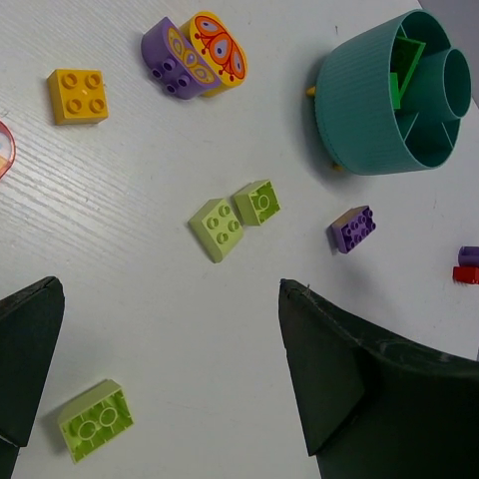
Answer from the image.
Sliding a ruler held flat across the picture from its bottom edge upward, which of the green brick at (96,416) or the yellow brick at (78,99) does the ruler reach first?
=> the green brick
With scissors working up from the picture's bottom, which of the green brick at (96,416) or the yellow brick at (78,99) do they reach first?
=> the green brick
